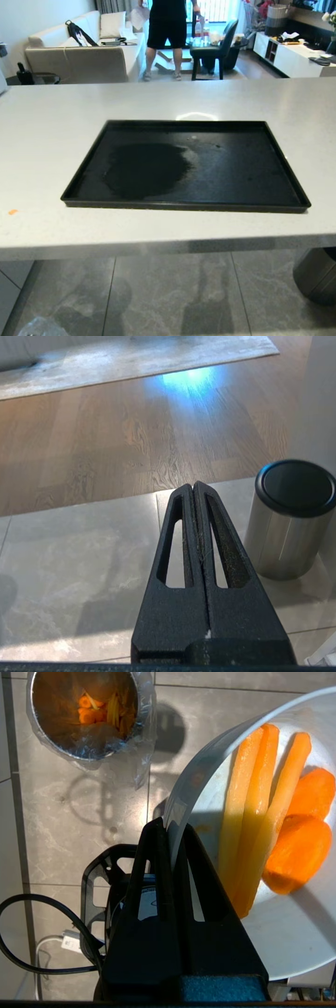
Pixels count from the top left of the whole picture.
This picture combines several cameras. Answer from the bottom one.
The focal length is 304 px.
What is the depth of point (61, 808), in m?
0.890
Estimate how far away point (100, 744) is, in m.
0.562
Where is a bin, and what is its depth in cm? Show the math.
Pixel: (87, 742)
Endpoints: (32, 730), (156, 730)
Size in the image = 156 - 32 = 124 px
Actual size: about 22.4 cm
Distance from the camera = focal length * actual size / size in the image = 304 * 22.4 / 124 = 54.9 cm
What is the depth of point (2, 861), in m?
0.738
